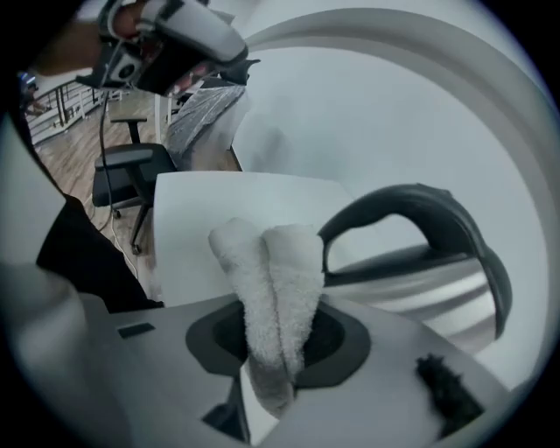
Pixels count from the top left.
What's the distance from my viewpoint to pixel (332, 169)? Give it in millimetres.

580

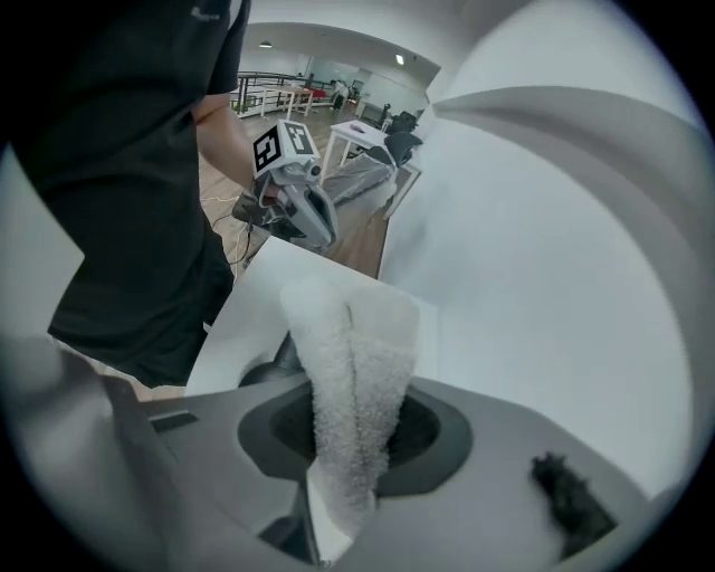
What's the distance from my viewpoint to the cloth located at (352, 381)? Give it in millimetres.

74

